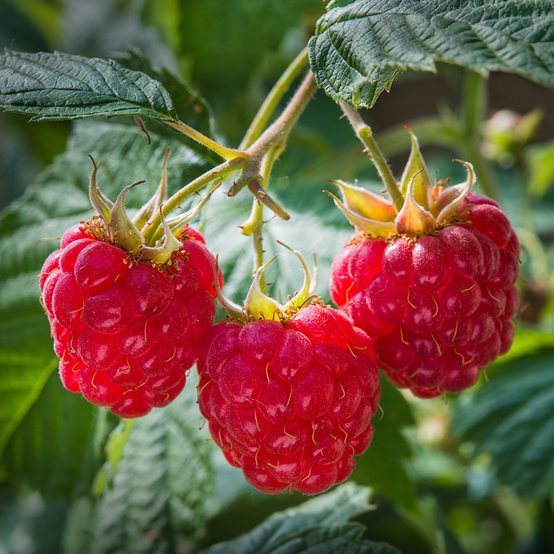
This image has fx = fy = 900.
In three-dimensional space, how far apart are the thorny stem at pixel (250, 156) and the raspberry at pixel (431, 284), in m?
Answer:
distance from the thorny stem at pixel (250, 156) to the raspberry at pixel (431, 284) is roughly 0.024 m
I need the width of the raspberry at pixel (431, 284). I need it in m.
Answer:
Width-wise, the raspberry at pixel (431, 284) comes in at 0.020 m.
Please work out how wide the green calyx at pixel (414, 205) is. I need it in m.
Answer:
The green calyx at pixel (414, 205) is roughly 0.014 m across.
